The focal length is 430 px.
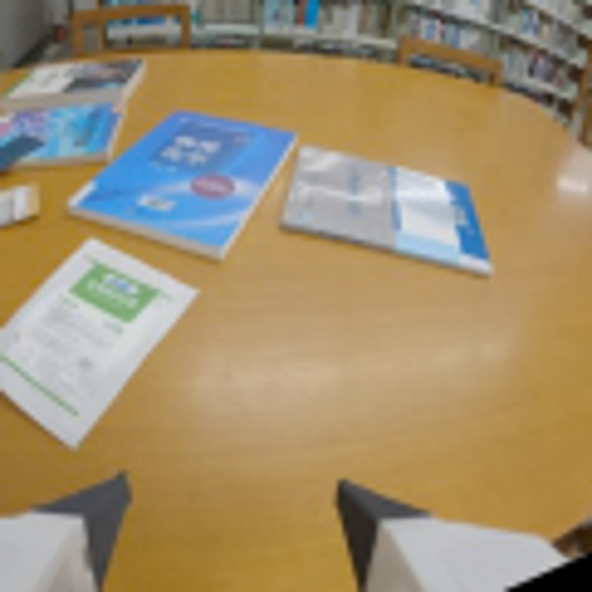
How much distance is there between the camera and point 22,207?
1.312ft

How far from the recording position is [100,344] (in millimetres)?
305

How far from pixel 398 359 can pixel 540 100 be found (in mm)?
3836

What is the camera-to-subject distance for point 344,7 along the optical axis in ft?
7.318

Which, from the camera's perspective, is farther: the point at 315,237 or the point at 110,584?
the point at 315,237

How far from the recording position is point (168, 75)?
72.1cm

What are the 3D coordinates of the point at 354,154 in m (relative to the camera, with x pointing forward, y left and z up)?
(0.568, -0.086, 0.195)

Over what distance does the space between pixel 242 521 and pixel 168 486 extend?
5.2cm

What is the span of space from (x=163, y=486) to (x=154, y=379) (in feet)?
0.272

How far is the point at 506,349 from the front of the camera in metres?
0.366

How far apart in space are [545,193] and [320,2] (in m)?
2.265

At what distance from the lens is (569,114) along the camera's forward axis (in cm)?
308.5

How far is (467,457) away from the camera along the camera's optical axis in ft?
0.945

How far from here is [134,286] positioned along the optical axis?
0.352 meters

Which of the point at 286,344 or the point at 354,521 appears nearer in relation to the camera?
the point at 354,521

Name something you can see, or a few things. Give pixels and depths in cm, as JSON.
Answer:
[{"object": "green-headed sheet", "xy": [85, 340], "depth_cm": 30.6}, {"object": "blue booklet", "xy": [193, 178], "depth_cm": 46.7}]

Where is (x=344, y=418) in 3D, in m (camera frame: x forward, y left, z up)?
(0.300, -0.037, -0.088)

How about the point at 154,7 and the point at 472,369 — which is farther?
the point at 154,7
